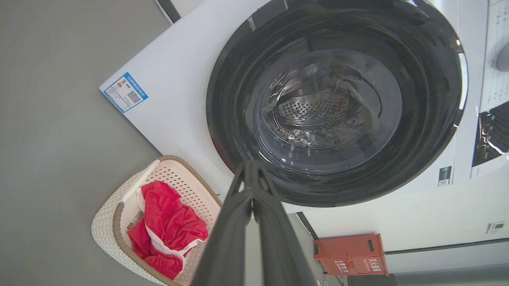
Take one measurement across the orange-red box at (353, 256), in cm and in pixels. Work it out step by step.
Actual size ≈ 53.5 cm
Edge pixels: (319, 260), (384, 254)
Size in pixels = √((384 − 319)² + (260 − 254)²) = 65 px
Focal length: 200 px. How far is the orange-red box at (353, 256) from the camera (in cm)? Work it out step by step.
Distance from the camera = focal length × actual size ÷ size in pixels = 200 × 53.5 ÷ 65 = 164.6 cm
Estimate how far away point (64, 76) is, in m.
0.459
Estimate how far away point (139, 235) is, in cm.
47.5
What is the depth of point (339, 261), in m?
1.707
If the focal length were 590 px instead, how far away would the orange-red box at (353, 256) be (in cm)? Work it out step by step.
Distance from the camera = focal length × actual size ÷ size in pixels = 590 × 53.5 ÷ 65 = 485.6 cm
